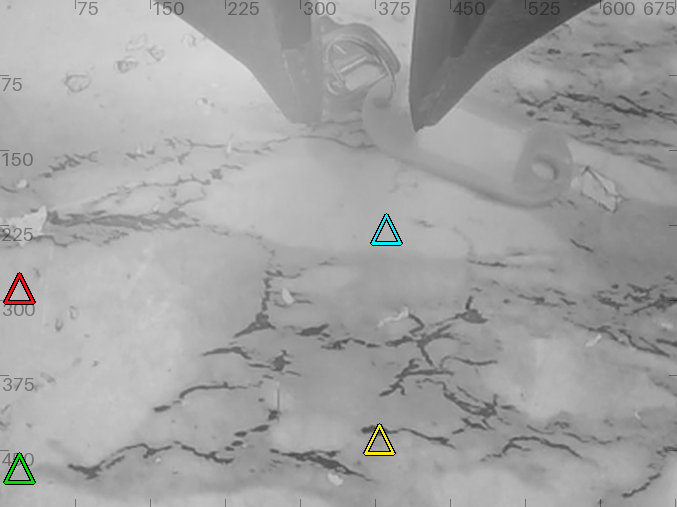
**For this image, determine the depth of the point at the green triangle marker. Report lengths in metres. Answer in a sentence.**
In this image, the depth of the point at the green triangle marker is roughly 0.12 m.

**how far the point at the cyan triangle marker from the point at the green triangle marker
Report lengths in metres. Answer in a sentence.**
distance from the point at the cyan triangle marker to the point at the green triangle marker is roughly 0.08 m

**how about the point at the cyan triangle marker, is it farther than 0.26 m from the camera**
No.

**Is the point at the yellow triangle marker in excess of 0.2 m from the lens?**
No.

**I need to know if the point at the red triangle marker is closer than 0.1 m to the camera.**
No.

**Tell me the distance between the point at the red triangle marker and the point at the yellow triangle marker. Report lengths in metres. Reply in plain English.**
Straight-line distance, the point at the red triangle marker to the point at the yellow triangle marker: 0.08 m.

